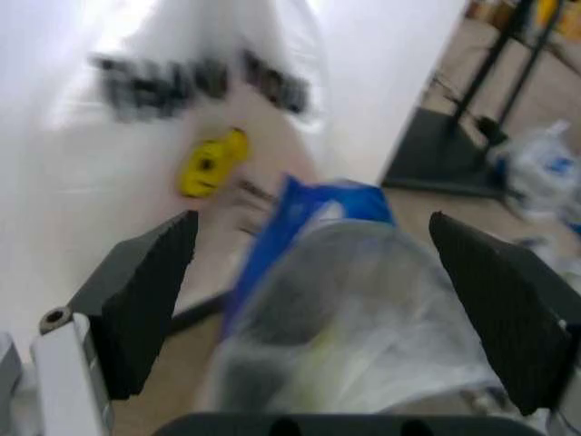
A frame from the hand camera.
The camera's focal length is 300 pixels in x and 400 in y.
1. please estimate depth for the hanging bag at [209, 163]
It's about 352 mm away.
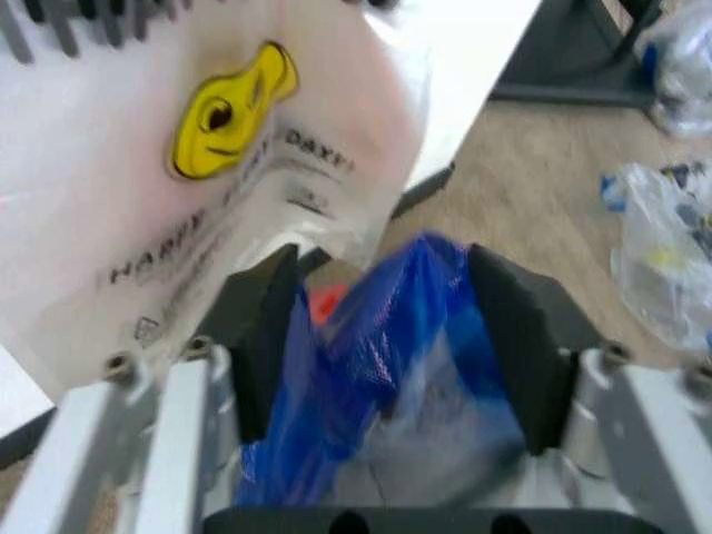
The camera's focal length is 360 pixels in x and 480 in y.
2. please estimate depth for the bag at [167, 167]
It's about 221 mm away.
